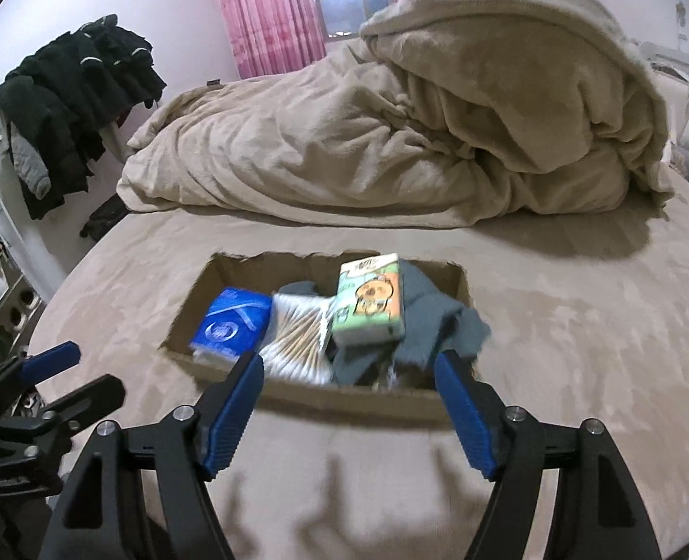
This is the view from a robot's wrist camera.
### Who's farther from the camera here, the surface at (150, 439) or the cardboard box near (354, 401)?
The cardboard box near (354, 401) lies farther out.

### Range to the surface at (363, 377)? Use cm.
About 20.4 centimetres.

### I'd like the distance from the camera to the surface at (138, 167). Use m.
Close to 0.591 metres.

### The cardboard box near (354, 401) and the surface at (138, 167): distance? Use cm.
77.1 centimetres or so.

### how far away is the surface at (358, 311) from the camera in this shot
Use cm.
I'd say 19.0 centimetres.

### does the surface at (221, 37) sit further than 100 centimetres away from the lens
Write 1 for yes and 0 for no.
1

